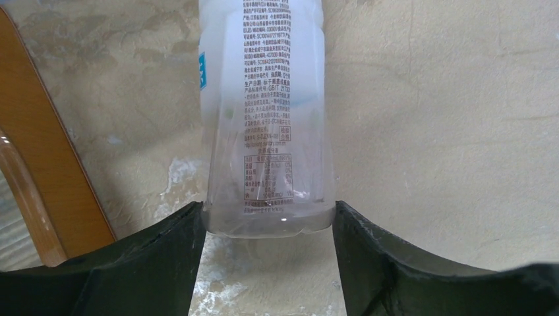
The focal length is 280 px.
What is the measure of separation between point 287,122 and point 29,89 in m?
0.152

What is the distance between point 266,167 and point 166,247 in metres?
0.045

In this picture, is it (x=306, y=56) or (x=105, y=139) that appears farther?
(x=105, y=139)

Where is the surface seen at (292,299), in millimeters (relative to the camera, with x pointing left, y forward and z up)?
(-5, 167, -82)

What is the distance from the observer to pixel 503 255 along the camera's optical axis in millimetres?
171

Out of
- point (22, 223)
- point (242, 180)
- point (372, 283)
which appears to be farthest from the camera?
point (22, 223)

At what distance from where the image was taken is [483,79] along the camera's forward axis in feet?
0.591

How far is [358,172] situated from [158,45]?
0.149 meters

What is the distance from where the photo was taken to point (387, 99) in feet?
0.585

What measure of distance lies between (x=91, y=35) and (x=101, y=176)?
0.299ft

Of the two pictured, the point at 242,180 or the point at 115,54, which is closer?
the point at 242,180

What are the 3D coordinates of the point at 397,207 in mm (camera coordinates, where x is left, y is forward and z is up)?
(-70, 173, -28)

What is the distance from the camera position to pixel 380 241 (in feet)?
0.295

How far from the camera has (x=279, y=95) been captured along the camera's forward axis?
11.5 cm

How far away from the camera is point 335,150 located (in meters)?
0.175

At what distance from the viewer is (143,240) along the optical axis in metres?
0.090

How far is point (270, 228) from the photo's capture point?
11.1 cm

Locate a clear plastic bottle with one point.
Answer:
(263, 99)
